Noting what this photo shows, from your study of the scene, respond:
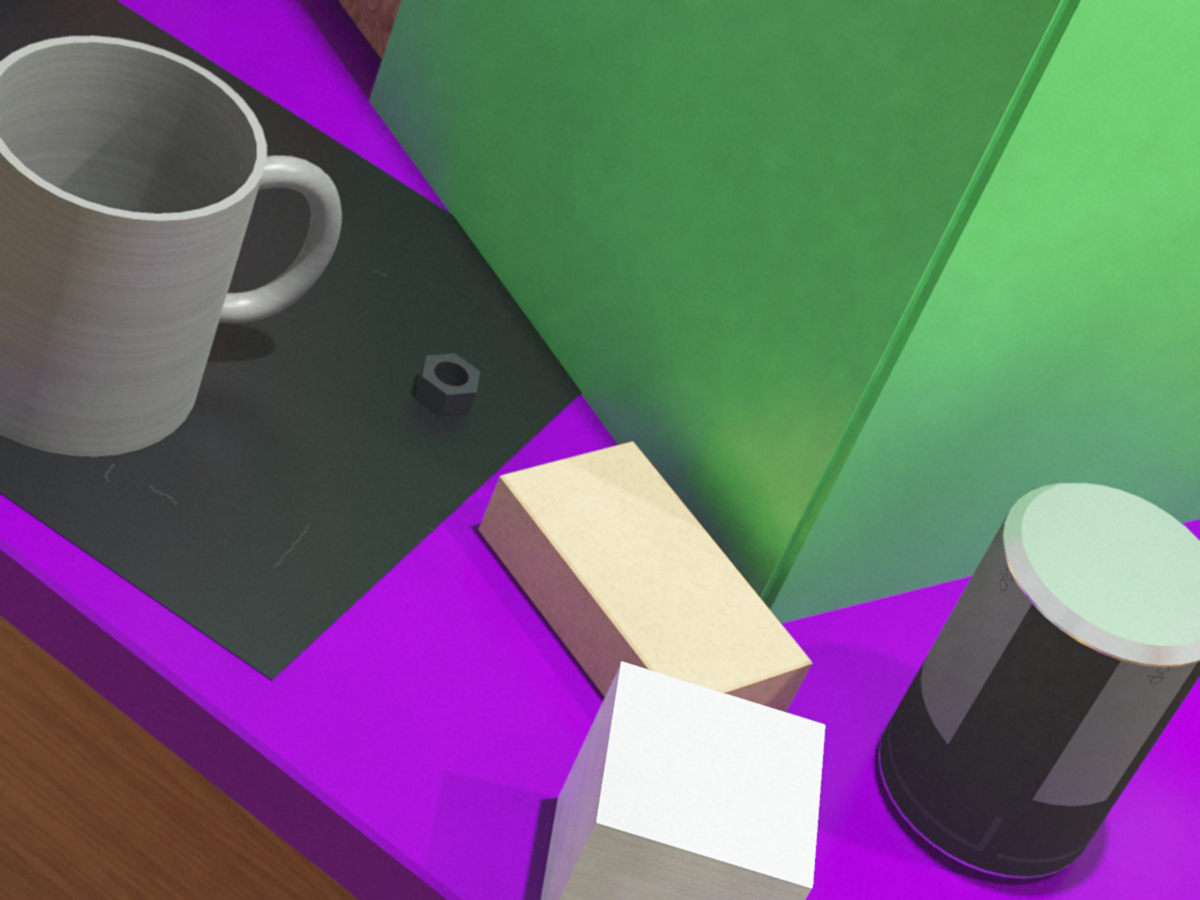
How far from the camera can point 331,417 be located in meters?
0.965

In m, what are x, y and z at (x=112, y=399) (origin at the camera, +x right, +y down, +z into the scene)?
(-0.152, -0.016, 0.901)

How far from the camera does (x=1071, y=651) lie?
2.757 feet

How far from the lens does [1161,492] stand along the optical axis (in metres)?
1.040

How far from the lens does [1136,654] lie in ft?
2.747

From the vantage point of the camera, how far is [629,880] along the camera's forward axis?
31.53 inches

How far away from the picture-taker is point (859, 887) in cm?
88.6

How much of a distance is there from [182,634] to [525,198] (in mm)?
231

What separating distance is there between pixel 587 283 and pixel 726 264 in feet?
0.264

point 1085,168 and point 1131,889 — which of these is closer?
point 1085,168

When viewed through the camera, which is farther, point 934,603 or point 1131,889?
point 934,603

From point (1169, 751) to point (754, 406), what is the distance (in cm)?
18.8

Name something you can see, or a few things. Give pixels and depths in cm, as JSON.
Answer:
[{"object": "block", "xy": [687, 799], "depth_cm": 80.4}, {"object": "can", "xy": [1048, 680], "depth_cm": 85.0}]

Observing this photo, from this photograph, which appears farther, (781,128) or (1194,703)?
(1194,703)

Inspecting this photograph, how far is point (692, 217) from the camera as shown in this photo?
0.945 meters

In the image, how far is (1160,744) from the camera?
38.44 inches

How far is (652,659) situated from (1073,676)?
131mm

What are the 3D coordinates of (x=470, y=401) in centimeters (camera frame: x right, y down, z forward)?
(-4.4, -1.7, 98.3)
